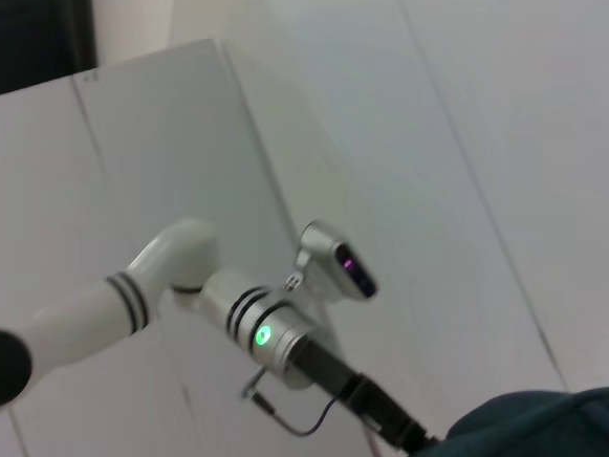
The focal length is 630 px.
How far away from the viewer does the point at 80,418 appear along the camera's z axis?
151.9 centimetres

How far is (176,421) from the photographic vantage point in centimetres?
154.9

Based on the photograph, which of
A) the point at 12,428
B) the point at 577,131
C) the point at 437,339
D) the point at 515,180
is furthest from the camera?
the point at 12,428

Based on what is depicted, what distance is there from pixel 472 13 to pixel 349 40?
305 millimetres

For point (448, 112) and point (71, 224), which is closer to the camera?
point (448, 112)

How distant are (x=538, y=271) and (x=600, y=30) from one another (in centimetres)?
30.7

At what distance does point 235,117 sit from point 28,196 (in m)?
0.549

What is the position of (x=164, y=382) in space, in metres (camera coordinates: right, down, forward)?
(-0.342, 0.375, 1.562)

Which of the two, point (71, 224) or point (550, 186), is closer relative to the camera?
point (550, 186)

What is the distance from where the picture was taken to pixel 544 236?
2.450 ft

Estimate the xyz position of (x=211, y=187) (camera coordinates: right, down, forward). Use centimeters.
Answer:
(-24.3, -10.8, 165.6)

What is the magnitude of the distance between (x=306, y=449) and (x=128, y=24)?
211.9 centimetres

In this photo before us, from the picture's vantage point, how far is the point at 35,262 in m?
1.563

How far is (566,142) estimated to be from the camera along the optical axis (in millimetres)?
665

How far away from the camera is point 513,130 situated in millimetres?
736

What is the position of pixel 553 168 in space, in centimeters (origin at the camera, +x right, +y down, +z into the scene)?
(27.4, -6.6, 69.6)

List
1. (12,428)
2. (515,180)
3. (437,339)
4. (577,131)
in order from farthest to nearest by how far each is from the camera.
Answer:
(12,428)
(437,339)
(515,180)
(577,131)

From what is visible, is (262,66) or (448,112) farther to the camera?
(262,66)

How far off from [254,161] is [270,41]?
359 mm

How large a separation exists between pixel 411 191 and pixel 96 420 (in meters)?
0.989

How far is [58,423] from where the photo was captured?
59.43 inches

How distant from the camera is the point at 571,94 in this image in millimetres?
638

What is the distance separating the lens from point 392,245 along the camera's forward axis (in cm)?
111.2
